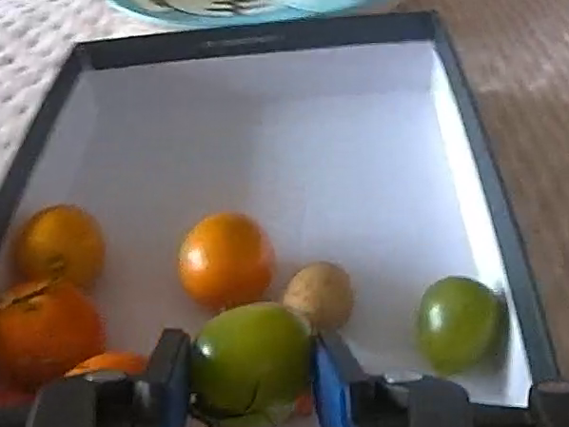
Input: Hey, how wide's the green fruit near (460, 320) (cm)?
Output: 2.9 cm
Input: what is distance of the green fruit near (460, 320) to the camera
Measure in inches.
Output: 7.8 in
